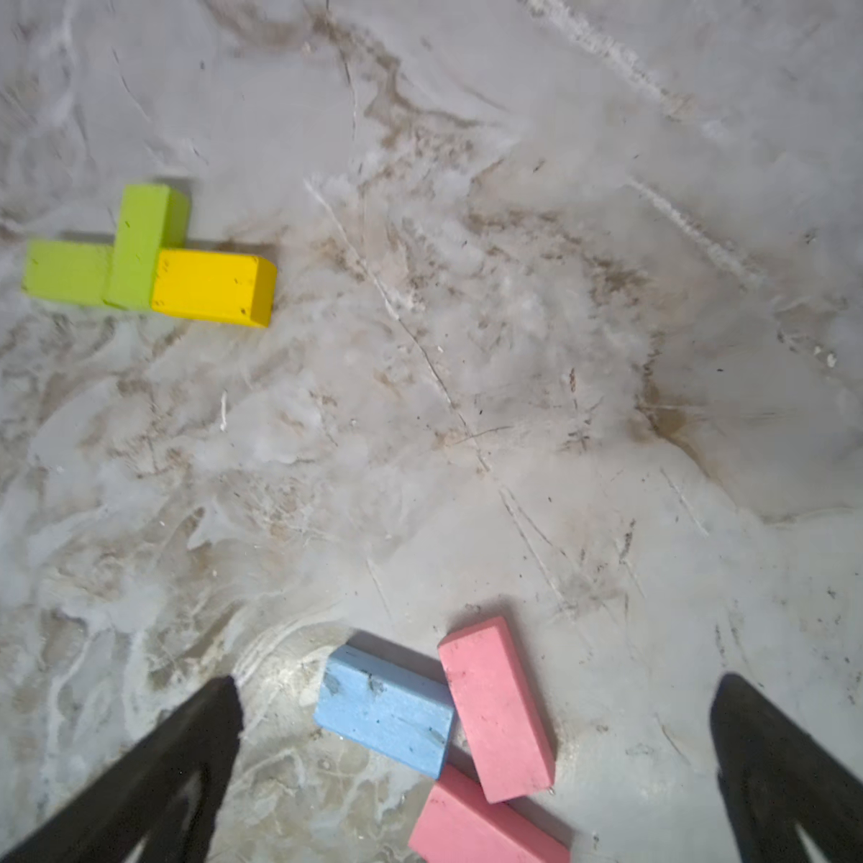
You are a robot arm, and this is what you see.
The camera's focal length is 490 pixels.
the blue brick seen at x=386, y=710 lateral offset (millimetres): 39 to the left
depth of the blue brick seen at x=386, y=710 (millimetres): 204
